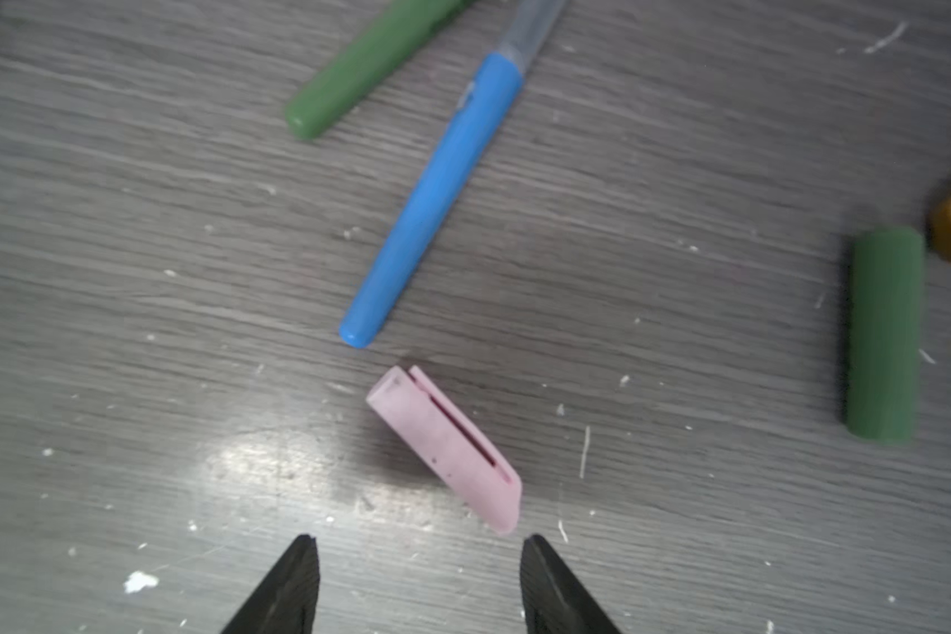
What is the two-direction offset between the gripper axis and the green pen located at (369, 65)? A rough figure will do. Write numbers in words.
Left by two centimetres / up by ten centimetres
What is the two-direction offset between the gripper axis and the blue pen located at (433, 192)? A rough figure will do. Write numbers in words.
Right by zero centimetres / up by eight centimetres
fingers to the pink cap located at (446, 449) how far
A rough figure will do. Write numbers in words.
Three centimetres
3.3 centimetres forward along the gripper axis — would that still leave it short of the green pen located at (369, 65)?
Yep
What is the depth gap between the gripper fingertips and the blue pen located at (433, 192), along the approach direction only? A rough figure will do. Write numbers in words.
Four centimetres
